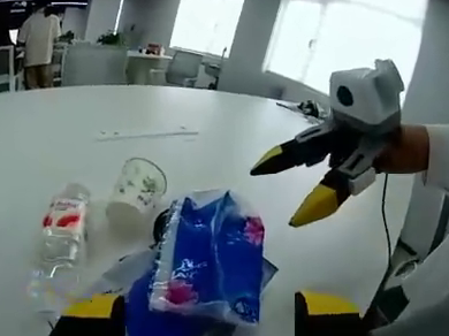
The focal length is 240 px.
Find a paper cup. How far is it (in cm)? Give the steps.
Position in the image: (139, 189)
Edge pixels: (123, 228), (151, 161)
Apparent size = √((151 - 123)² + (228 - 161)²) = 73 px
Real size ≈ 9.6 cm
Distance = focal length × real size / apparent size = 240 × 9.6 / 73 = 31.6 cm
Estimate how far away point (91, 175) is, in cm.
37.9
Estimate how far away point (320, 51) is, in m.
2.164
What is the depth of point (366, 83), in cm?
18.4
